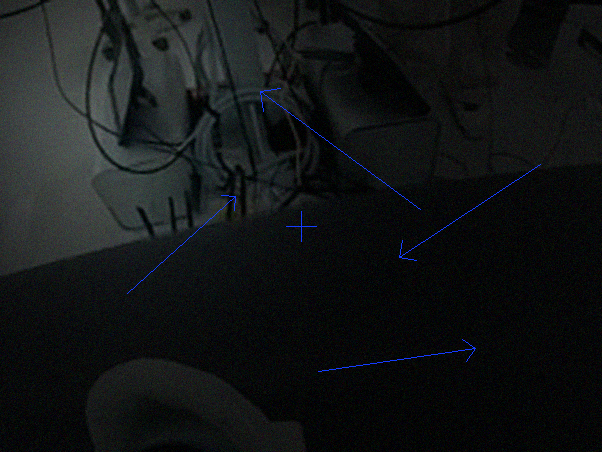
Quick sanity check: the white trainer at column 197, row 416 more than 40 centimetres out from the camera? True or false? False
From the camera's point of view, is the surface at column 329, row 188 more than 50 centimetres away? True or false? True
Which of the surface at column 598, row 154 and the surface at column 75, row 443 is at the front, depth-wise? The surface at column 75, row 443
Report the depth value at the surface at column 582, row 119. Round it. 146 centimetres
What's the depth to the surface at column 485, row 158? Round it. 136 centimetres
